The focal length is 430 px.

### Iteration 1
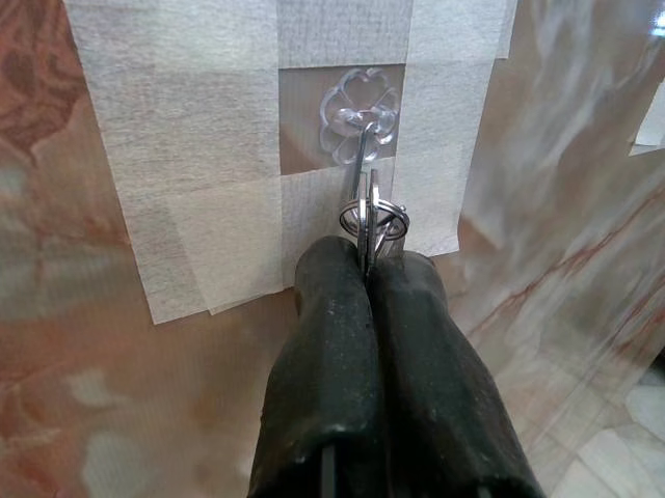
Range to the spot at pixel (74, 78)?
2.8 in from the camera.
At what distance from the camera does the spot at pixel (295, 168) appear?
Estimated at 4.0 in.
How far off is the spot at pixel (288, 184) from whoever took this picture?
4.1 in or so.
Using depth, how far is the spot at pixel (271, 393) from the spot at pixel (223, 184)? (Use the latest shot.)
Approximately 1.9 in.
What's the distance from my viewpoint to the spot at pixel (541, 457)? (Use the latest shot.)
I'd say 21.9 in.

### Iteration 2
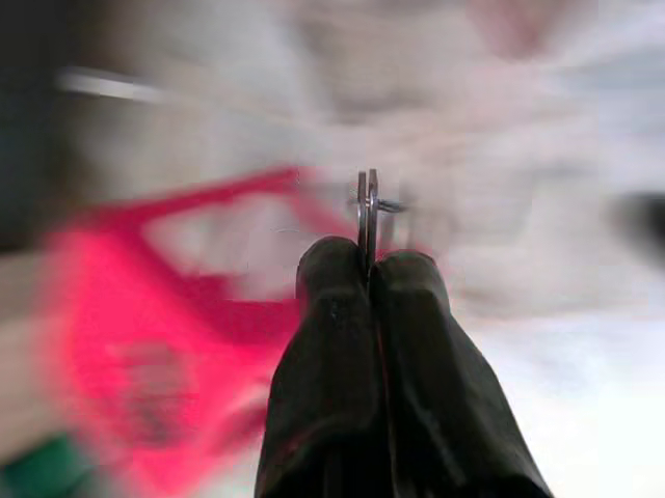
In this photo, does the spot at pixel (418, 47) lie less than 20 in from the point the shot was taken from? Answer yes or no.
No.
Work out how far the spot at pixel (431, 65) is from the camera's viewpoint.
Looks like 29.2 in.
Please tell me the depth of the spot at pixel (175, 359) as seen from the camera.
Close to 16.2 in.
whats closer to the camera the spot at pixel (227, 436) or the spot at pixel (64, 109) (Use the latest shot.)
That's the spot at pixel (227, 436).
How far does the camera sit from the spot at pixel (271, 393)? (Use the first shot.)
I'd say 2.7 in.
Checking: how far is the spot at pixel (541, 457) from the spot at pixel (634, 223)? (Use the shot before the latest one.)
They're about 16.8 in apart.
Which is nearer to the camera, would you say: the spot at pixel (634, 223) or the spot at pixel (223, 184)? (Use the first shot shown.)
The spot at pixel (223, 184) sits closer.
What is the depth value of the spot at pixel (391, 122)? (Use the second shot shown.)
That's 30.0 in.
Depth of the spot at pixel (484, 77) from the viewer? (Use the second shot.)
Estimated at 28.1 in.
